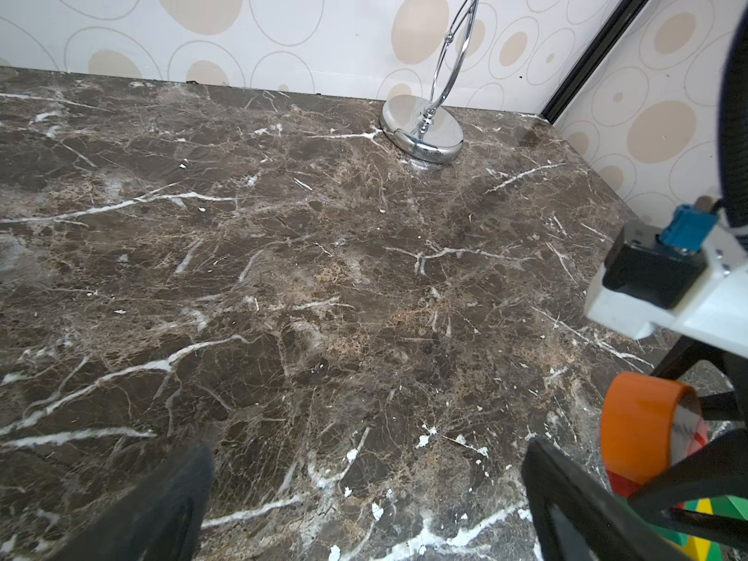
lateral gap from the jaws to the orange half-round lego dome @ (639, 426) (centimeters; count right as positive):
16
lens-to-orange half-round lego dome @ (639, 426) distance (centimeters):
18
